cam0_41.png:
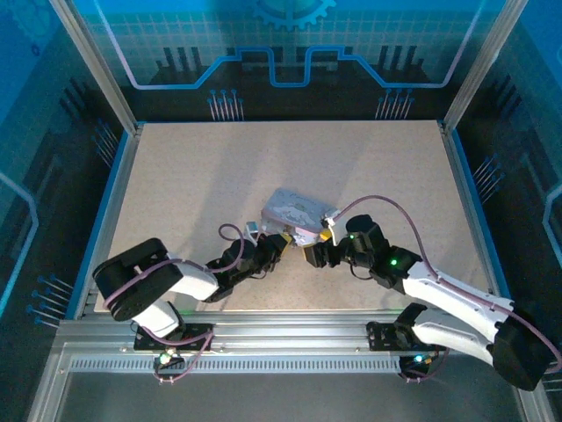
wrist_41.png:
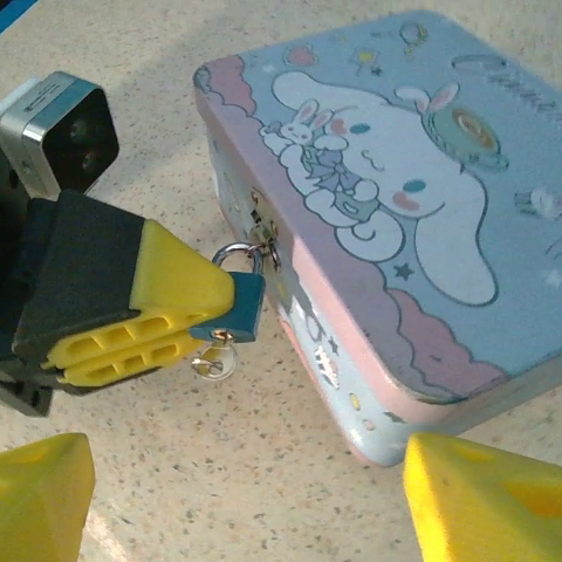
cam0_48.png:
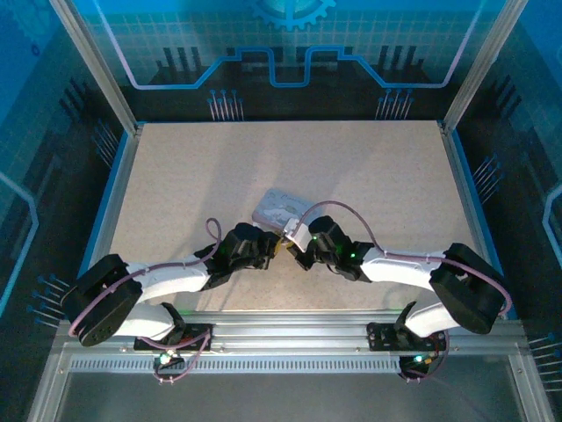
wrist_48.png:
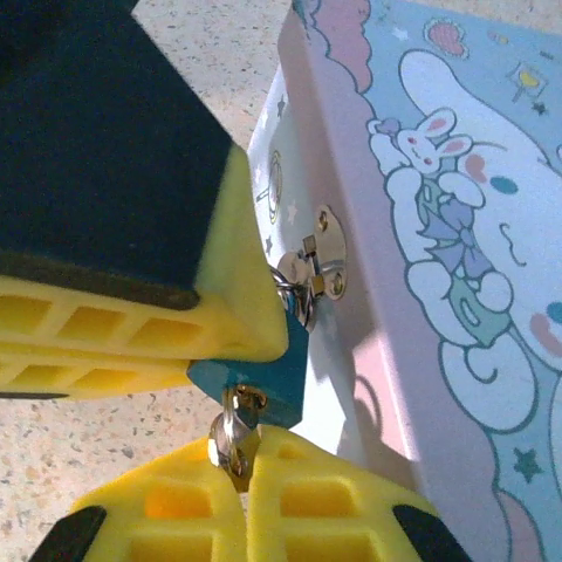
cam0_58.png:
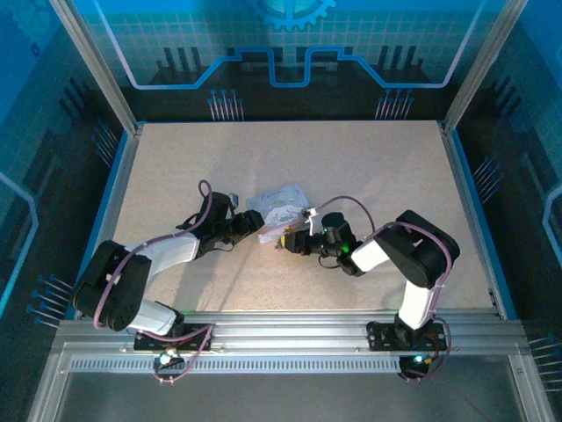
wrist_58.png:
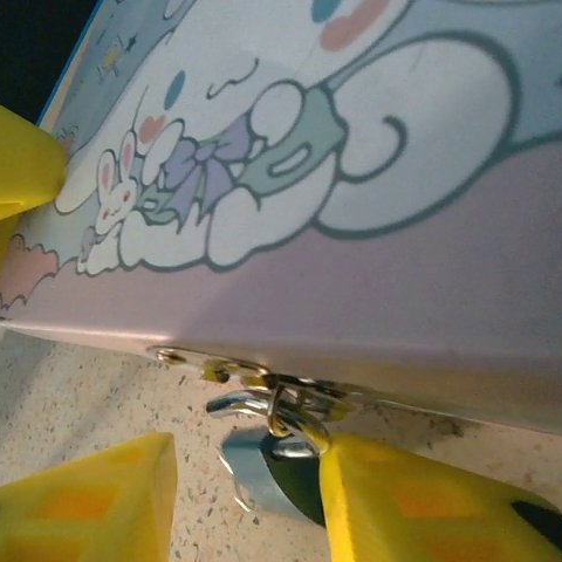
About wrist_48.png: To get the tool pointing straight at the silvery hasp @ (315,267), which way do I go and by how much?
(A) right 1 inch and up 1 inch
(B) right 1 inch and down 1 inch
A
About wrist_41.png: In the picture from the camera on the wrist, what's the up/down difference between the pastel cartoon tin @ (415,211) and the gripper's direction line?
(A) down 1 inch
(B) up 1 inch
B
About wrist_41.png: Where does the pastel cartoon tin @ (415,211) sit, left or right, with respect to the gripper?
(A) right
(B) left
A
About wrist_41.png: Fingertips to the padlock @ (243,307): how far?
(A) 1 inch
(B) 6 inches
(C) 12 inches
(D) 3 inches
D
